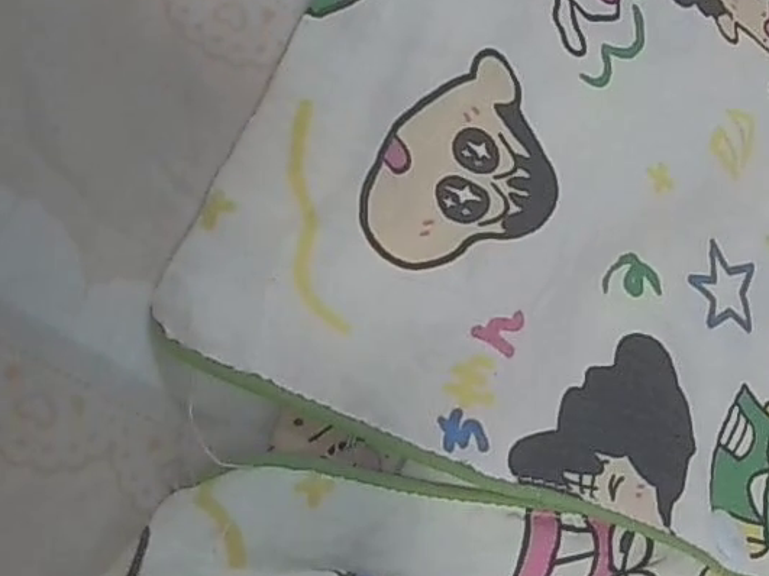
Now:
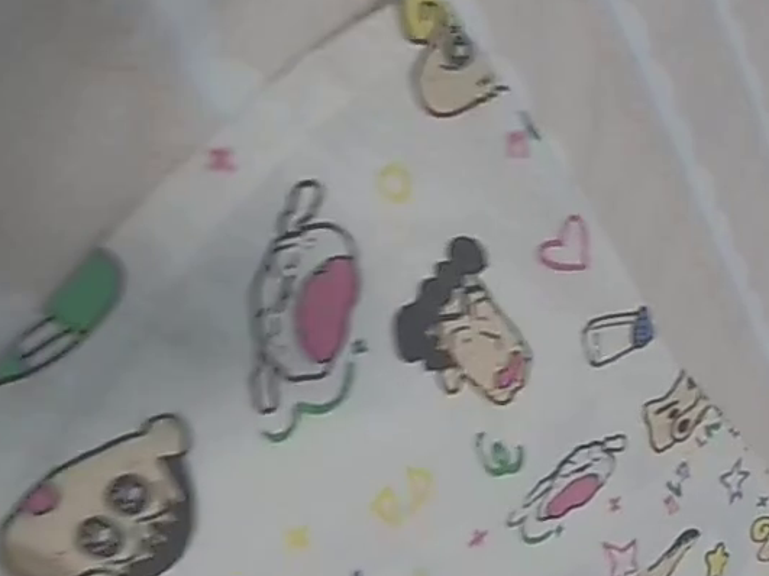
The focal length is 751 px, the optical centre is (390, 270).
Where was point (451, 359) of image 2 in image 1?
[721, 5]
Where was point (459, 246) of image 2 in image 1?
out of view
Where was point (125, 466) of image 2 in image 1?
[463, 117]
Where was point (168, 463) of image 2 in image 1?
[505, 113]
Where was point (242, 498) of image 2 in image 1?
[586, 152]
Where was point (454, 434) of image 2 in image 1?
[751, 85]
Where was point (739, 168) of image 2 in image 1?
out of view
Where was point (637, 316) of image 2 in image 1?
out of view
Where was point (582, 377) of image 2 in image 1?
out of view
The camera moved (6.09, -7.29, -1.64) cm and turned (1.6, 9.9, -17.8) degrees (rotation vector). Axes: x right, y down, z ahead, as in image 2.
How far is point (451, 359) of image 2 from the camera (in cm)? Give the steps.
Same point in image 1: (721, 5)
Lens distortion: too large to triangulate
Depth by eye ≈ 23.7 cm
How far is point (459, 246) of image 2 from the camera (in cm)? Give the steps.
Same point in image 1: out of view, so can't triangulate
Depth by eye ≈ 23.6 cm
